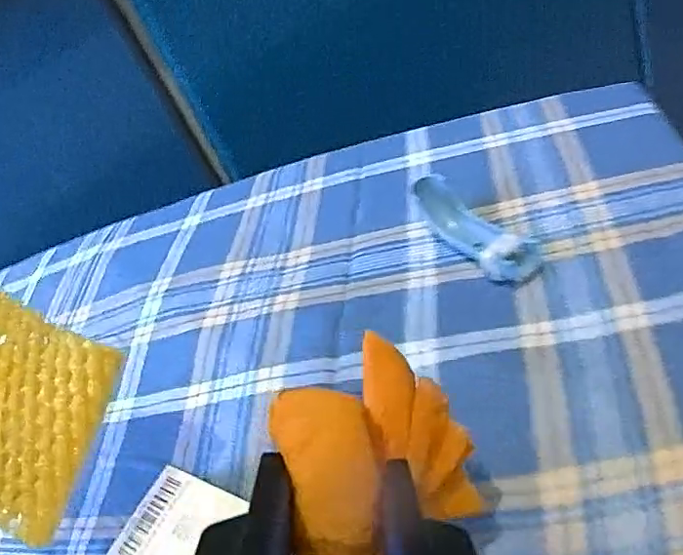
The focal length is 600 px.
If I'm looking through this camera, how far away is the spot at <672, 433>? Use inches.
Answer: 6.9
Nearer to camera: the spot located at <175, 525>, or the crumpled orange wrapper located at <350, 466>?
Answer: crumpled orange wrapper
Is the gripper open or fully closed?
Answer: The gripper is partly open, with the orange item between its fingers.
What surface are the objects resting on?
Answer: A blue plaid cloth
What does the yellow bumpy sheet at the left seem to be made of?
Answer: Plastic bubble wrap
